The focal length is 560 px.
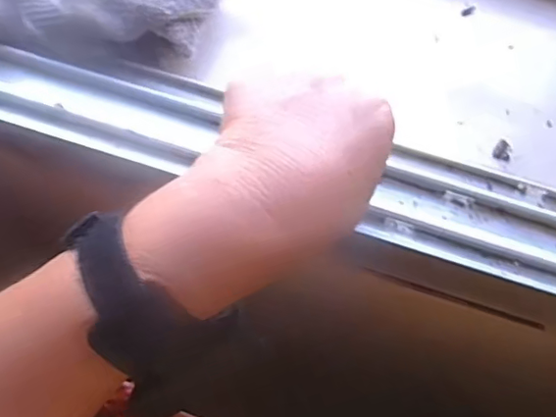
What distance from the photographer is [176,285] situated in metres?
0.210

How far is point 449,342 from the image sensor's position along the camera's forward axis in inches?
20.32

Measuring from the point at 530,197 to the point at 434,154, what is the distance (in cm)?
6.5

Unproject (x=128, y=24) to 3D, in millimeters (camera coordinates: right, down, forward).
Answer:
(-91, -109, 361)

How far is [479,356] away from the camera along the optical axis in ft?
1.640

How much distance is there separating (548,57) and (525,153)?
8.1 centimetres

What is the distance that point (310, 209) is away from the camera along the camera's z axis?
0.739 feet

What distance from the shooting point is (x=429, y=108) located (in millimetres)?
391

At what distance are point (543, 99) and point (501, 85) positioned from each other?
0.095 ft

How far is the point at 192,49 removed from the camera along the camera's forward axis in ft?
1.226

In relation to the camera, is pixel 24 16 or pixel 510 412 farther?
pixel 510 412

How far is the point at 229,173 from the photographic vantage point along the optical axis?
22.0 centimetres

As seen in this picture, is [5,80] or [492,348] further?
[492,348]

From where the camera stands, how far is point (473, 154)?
0.378m

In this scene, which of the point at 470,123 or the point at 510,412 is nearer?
the point at 470,123

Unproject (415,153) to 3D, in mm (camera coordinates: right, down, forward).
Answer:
(87, -33, 372)

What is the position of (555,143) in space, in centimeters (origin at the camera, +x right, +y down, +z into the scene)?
(18.2, -4.0, 38.5)

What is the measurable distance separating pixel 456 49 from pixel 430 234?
0.501 feet

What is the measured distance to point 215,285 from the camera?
21.7 centimetres

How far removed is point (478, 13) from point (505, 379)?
0.299 m
